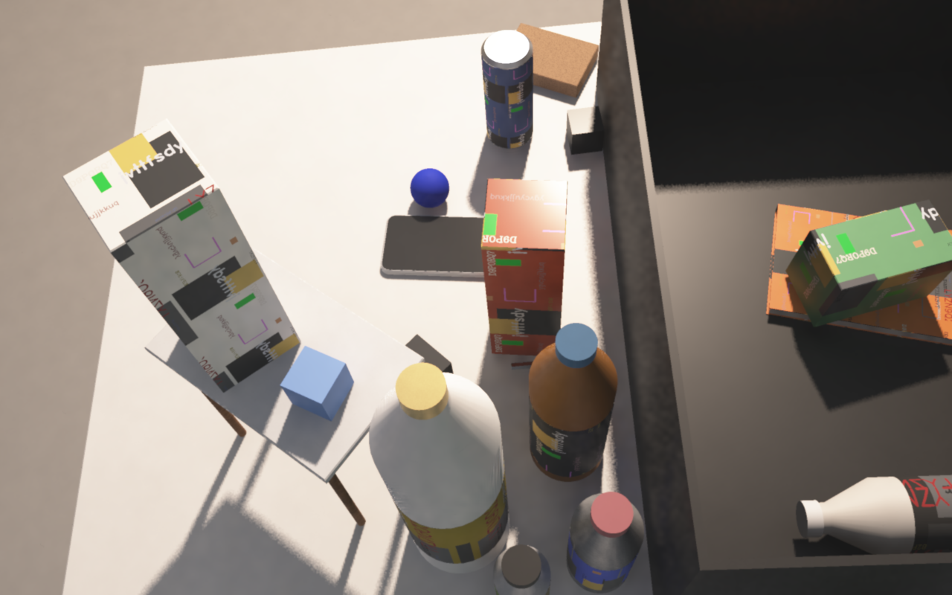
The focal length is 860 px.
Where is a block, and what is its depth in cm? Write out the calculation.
Location: (584, 130)
Opposite edges: (582, 107), (588, 152)
Span in pixels = sqrt((588 - 582)**2 + (152 - 107)**2) = 45 px
Physical span ~ 4.9 cm
Depth = focal length * physical span / span in pixels = 860 * 4.9 / 45 = 93.6 cm
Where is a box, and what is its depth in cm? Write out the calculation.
Location: (185, 252)
Opposite edges: (138, 287), (238, 223)
Span in pixels = sqrt((238 - 138)**2 + (287 - 223)**2) = 119 px
Physical span ~ 6.8 cm
Depth = focal length * physical span / span in pixels = 860 * 6.8 / 119 = 49.1 cm
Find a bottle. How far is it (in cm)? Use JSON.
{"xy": [886, 515], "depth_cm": 69.3}
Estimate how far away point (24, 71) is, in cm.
233.2
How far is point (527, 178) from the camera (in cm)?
95.8
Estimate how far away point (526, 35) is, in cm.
103.7
